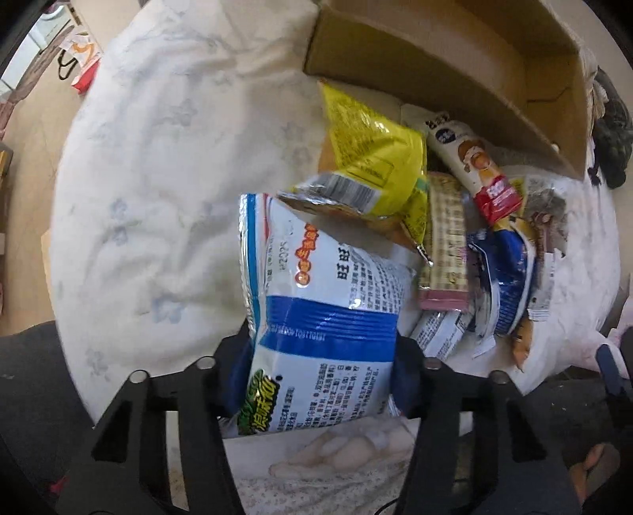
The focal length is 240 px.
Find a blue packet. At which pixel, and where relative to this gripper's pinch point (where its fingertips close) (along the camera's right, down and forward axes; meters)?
[506,268], offset (0.134, -0.024, 0.004)

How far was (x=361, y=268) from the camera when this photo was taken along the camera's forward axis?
90 mm

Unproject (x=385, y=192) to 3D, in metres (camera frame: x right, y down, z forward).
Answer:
(0.029, -0.027, 0.102)

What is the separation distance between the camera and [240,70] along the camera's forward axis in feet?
0.44

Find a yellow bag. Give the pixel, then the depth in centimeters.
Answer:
[372, 158], 9.7 centimeters

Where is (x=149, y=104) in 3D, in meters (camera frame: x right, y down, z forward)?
(-0.121, -0.108, 0.119)

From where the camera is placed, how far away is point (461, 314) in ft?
0.48

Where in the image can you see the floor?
(23, 138)

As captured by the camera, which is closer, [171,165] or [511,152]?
[171,165]

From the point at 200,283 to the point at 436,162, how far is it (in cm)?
17.7

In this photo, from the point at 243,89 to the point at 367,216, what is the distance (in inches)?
4.80

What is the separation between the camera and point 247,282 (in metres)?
0.09

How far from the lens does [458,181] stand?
146 mm

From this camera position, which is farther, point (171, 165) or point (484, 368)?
point (484, 368)

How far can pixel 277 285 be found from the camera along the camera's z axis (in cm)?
8.2

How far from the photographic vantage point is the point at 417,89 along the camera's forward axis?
0.431ft

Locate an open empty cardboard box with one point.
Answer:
[454,60]

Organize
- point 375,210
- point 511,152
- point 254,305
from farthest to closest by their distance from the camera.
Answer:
point 511,152
point 375,210
point 254,305

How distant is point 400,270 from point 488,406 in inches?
2.82

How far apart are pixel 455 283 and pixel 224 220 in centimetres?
14.3

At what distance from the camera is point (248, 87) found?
0.13m

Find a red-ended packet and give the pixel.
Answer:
(474,166)
